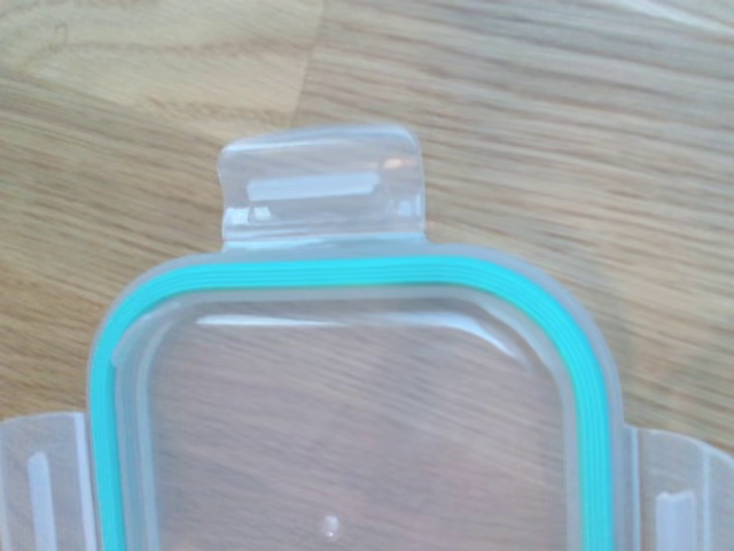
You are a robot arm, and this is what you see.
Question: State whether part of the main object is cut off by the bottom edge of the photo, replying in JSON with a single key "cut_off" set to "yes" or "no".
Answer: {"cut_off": "yes"}

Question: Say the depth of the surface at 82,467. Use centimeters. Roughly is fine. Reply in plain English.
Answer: The camera is separated from the surface at 82,467 by 18 centimeters.

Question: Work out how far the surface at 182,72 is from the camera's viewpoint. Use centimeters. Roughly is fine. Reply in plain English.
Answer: From the viewpoint of this photo, the surface at 182,72 is 17 centimeters away.

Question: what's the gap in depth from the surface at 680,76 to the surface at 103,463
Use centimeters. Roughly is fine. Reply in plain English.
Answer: Along the optical axis, the surface at 103,463 is offset behind the surface at 680,76 by 3 centimeters.

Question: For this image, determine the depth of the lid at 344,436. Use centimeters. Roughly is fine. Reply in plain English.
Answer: The lid at 344,436 appears at a camera distance of 17 centimeters.

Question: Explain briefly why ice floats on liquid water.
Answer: Ice floats because water expands as it freezes, making ice less dense than liquid water.

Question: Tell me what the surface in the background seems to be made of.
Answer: It seems to be made of wood or a wood-look laminate.

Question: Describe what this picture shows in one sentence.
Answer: A clear plastic lid with a turquoise seal and flip-out locking tabs lies on a wood-grained surface.

